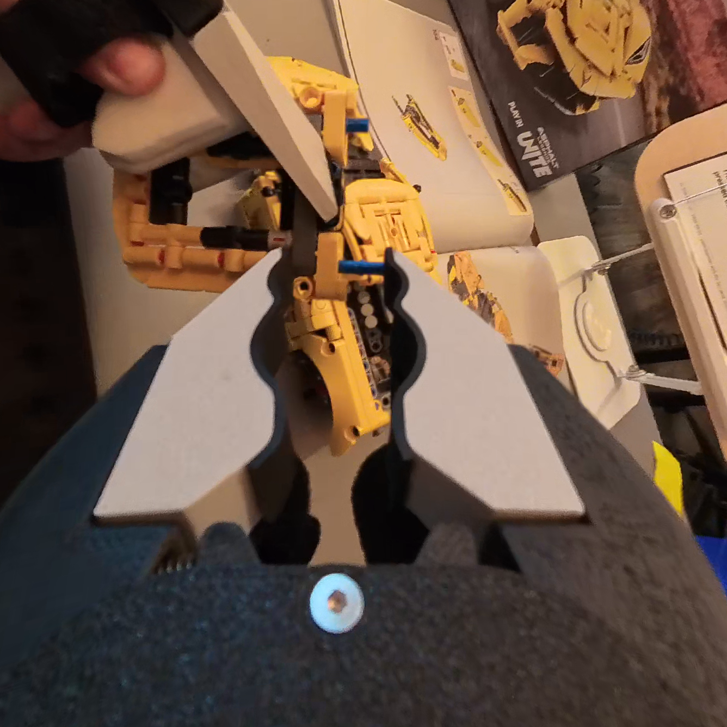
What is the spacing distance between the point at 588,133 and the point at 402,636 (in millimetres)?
528

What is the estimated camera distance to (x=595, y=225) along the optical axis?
7.668 feet

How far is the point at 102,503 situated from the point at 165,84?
0.12m

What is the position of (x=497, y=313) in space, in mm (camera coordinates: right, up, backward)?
(122, 53, -411)

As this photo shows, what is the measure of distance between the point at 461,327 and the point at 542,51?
0.49 metres

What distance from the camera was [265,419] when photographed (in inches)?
3.09

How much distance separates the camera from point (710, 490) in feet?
7.62

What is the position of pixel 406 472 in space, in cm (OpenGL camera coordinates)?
(0.7, -1.6, -7.5)

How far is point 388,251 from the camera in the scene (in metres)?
0.14

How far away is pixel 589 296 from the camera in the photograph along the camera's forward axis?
55.0 cm

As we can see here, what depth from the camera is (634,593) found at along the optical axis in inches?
2.37

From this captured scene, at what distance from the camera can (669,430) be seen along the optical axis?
2336mm

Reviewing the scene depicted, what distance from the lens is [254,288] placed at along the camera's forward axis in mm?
109

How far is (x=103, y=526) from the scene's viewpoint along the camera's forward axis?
6.4 cm

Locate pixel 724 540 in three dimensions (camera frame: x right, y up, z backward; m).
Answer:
(0.357, -0.167, -0.487)

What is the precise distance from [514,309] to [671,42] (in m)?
0.28

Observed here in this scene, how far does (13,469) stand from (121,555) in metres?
0.15

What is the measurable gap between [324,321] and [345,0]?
31.8 centimetres
